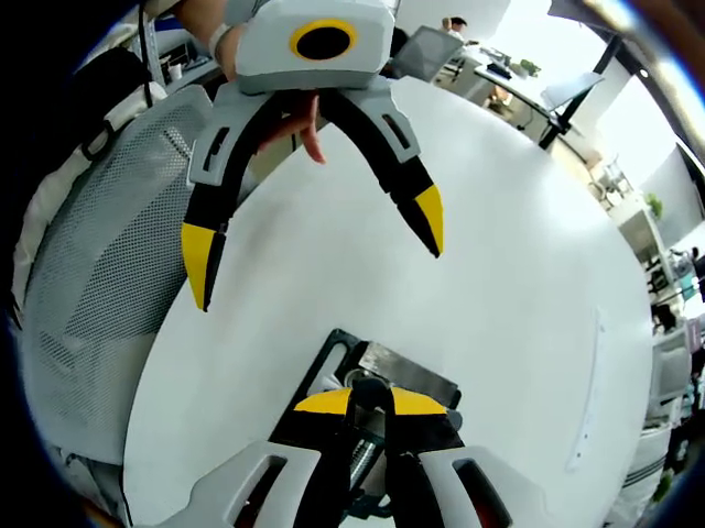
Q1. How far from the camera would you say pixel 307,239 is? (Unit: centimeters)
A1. 23.3 centimeters

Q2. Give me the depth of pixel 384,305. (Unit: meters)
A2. 0.220 meters

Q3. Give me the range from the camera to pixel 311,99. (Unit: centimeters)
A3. 12.8 centimeters

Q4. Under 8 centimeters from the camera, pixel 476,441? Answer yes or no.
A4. No

